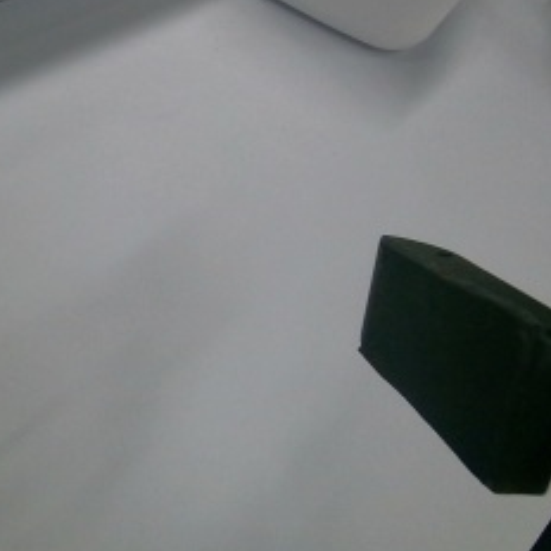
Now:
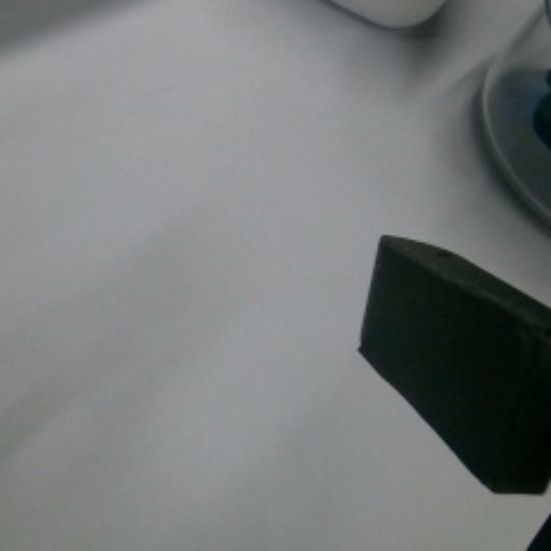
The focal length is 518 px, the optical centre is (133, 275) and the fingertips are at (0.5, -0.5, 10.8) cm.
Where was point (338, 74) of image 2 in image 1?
[337, 95]
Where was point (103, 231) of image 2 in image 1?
[107, 241]
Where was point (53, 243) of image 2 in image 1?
[58, 251]
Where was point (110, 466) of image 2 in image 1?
[115, 474]
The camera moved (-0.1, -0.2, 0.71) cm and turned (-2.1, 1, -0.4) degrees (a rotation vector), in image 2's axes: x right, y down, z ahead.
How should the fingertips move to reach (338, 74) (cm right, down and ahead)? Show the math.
Match in image 1: (337, 95)
Lens distortion: small
Corrected for the turn = (337, 95) rotated by (2.1, -1, 0.4) degrees = (331, 76)
Parallax in x = 331 − 338 = -7 px, too small to triangulate
Depth by eye ≈ 24.0 cm
Right of the camera = (x − centre x) × depth / focal length = (338 − 133) × 24.0 / 518 = 9.5 cm
Down from the camera = (y − centre y) × depth / focal length = (74 − 275) × 24.0 / 518 = -9.3 cm
Offset = (right, down, depth) − fingertips = (9.5, -9.3, 24.0) − (0.5, -0.5, 10.8) = (9.0, -8.8, 13.2) cm
Between the fingers? no
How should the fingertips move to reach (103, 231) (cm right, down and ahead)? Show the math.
Match in image 1: (107, 241)
Lens distortion: small
Corrected for the turn = (107, 241) rotated by (2.1, -1, 0.4) degrees = (98, 222)
Parallax in y = 222 − 231 = -9 px, too small to triangulate
Depth by eye ≈ 18.1 cm
Right of the camera = (x − centre x) × depth / focal length = (103 − 133) × 18.1 / 518 = -1.0 cm
Down from the camera = (y − centre y) × depth / focal length = (231 − 275) × 18.1 / 518 = -1.5 cm
Offset = (right, down, depth) − fingertips = (-1.0, -1.5, 18.1) − (0.5, -0.5, 10.8) = (-1.5, -1.0, 7.3) cm
Between the fingers? no
